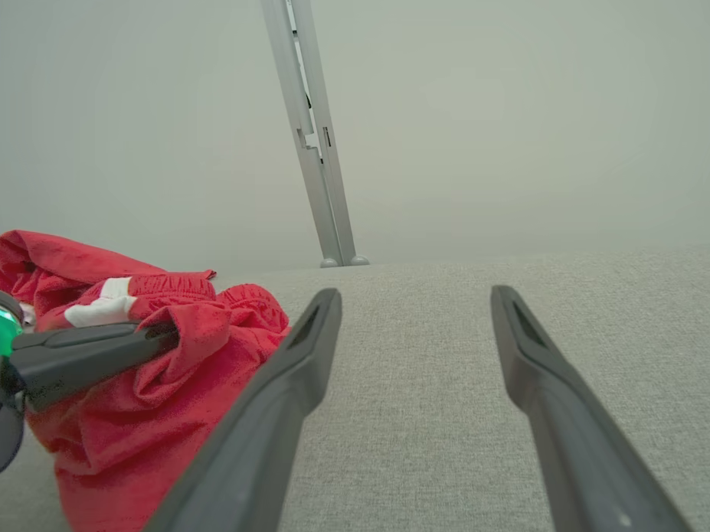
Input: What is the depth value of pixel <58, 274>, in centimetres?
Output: 46.6
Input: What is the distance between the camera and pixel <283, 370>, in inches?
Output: 3.3
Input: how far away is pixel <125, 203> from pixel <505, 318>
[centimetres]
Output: 93.6
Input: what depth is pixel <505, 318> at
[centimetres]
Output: 9.0
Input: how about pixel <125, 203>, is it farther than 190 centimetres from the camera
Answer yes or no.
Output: No
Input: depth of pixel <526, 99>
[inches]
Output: 23.7
